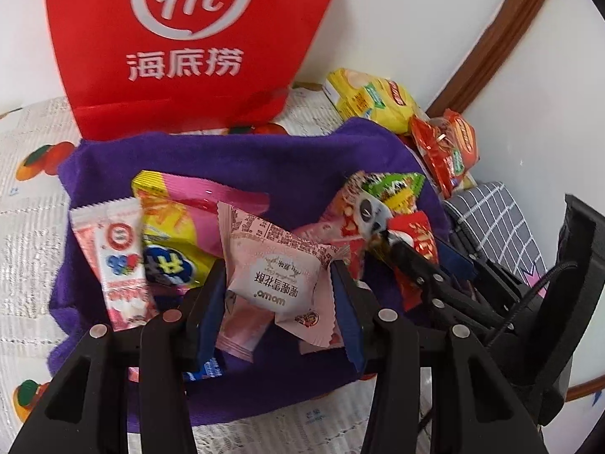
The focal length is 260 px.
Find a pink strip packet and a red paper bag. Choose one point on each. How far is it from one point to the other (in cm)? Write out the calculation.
Pink strip packet: pixel (279, 271), depth ≈ 11.5 cm
Red paper bag: pixel (184, 21), depth ≈ 14.3 cm
Offset in the image plane ≈ 17.6 cm
Depth offset = 14.3 - 11.5 = 2.8 cm
Straight-line distance = √(offset in the image plane² + depth offset²) = √(17.6² + 2.8²) = 17.8 cm
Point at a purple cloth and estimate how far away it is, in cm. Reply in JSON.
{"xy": [300, 172], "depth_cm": 25.1}
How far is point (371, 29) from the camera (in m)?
0.312
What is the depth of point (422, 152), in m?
0.334
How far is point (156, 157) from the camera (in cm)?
19.4
